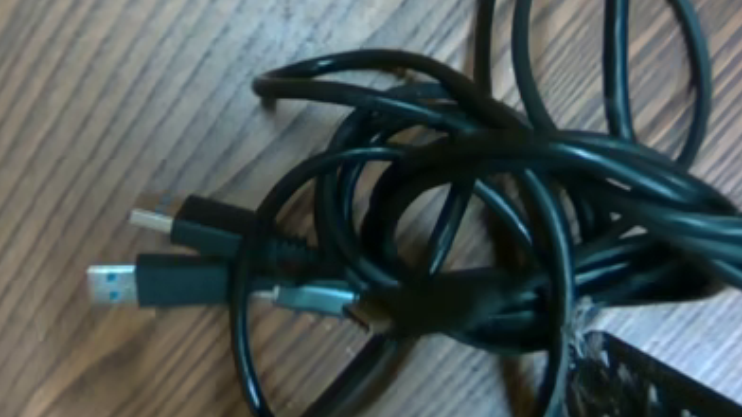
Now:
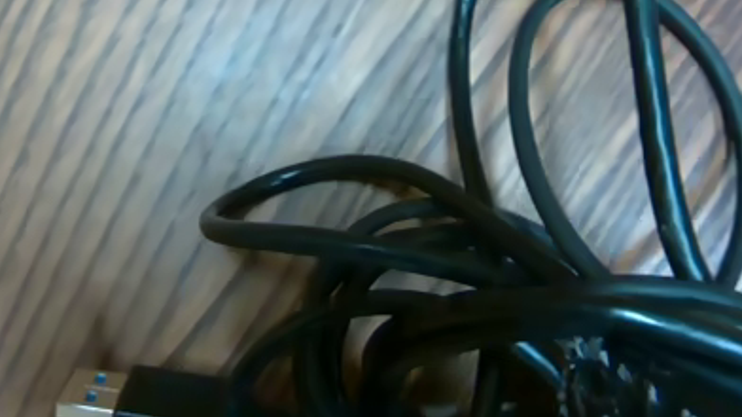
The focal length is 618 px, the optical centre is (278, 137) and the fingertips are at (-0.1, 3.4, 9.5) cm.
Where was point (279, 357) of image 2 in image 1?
[304, 185]
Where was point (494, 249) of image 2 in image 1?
[481, 118]
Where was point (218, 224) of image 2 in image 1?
[270, 81]
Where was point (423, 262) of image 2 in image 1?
[422, 115]
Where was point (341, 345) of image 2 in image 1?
[353, 186]
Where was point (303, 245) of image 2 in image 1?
[335, 96]
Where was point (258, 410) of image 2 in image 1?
[280, 235]
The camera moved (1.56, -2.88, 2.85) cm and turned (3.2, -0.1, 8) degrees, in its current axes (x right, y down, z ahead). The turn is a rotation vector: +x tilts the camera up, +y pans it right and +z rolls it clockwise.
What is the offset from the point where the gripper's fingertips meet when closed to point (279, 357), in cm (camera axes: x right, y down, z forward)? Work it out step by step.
Match in image 1: (304, 185)
Lens distortion: small
With the camera's turn undone = (304, 185) rotated by (-3.2, 0.1, -8) degrees = (314, 216)
Shift in y = 216 − 357 = -141 px
Pixels from centre = 216 − 137 = 79 px
Depth = (focal length × move down − pixels from centre × move ahead) / shift = (618 × (-2.88) − 79 × 2.85) / (-141) = (-1779.84 − 225.15) / (-141) = -2004.99 / (-141) = 14.2 cm
Right of the camera = (x − centre x) × depth / focal length = (279 − 278) × 14.2 / 618 = 0.0 cm
Down from the camera = (y − centre y) × depth / focal length = (357 − 137) × 14.2 / 618 = 5.1 cm
Offset = (right, down, depth) − fingertips = (0.0, 5.1, 14.2) − (-0.1, 3.4, 9.5) = (0.1, 1.7, 4.7) cm
Between the fingers? no
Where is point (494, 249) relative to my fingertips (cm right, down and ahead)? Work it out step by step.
Match in image 1: (481, 118)
Lens distortion: small
With the camera's turn undone = (481, 118) rotated by (-3.2, 0.1, -8) degrees = (480, 124)
Shift in y = 124 − 249 = -125 px
Pixels from centre = 124 − 137 = -13 px
Depth = (focal length × move down − pixels from centre × move ahead) / shift = (618 × (-2.88) − (-13) × 2.85) / (-125) = (-1779.84 − (-37.05)) / (-125) = -1742.79 / (-125) = 13.9 cm
Right of the camera = (x − centre x) × depth / focal length = (494 − 278) × 13.9 / 618 = 4.9 cm
Down from the camera = (y − centre y) × depth / focal length = (249 − 137) × 13.9 / 618 = 2.5 cm
Offset = (right, down, depth) − fingertips = (4.9, 2.5, 13.9) − (-0.1, 3.4, 9.5) = (5.0, -0.9, 4.4) cm
Between the fingers? no
